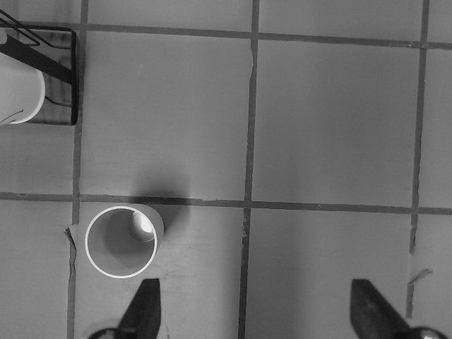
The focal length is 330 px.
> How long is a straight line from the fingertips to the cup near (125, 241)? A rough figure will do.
33 centimetres.
